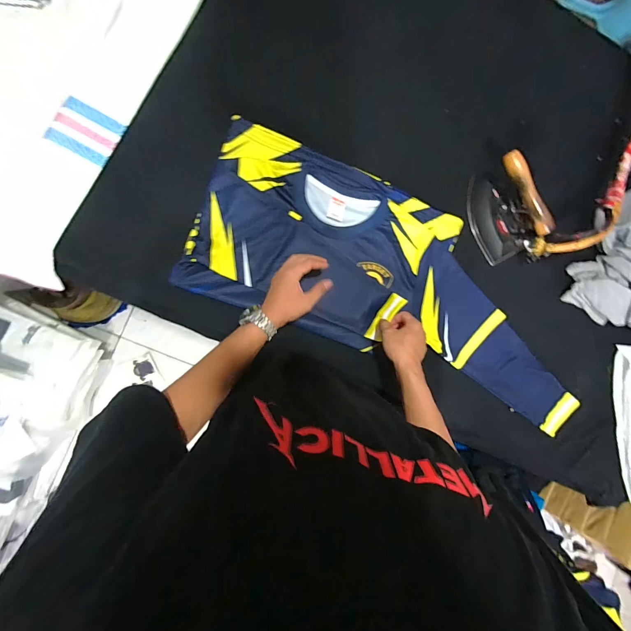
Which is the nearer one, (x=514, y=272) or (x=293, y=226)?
(x=293, y=226)

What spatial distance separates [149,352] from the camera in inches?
53.70

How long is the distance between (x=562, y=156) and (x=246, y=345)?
913 mm

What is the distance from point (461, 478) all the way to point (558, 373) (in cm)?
66.4

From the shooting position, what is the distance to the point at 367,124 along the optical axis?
0.84 metres

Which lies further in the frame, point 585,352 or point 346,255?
point 585,352

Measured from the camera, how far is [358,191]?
0.67 metres

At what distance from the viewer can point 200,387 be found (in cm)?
44.9

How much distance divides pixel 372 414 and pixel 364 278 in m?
0.29

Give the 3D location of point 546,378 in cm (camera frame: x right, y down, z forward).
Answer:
(53.2, 14.5, 73.7)

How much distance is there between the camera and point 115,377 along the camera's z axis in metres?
1.32

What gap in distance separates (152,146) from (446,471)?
741 mm

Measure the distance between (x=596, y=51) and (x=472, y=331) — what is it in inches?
29.05

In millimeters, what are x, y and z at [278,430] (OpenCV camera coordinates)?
(-30, 94, 260)

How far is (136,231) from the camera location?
0.62 meters

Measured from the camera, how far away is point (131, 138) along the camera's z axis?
607 millimetres

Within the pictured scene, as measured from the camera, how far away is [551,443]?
0.77 meters

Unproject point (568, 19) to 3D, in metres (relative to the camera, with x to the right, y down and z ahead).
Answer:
(0.602, -0.705, 0.760)

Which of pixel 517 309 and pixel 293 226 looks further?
pixel 517 309

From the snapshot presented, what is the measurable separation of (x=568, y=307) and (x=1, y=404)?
1.64 metres

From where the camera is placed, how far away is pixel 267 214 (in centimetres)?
64.6
